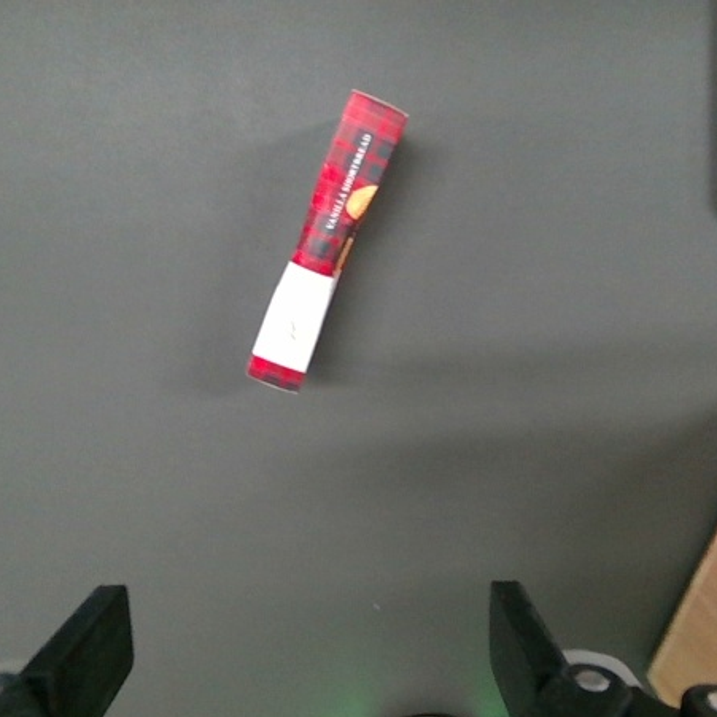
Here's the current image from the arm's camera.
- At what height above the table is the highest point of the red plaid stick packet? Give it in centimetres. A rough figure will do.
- Approximately 10 centimeters.
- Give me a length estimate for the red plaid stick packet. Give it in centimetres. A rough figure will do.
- Approximately 21 centimeters.
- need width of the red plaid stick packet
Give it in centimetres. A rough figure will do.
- Approximately 3 centimeters.
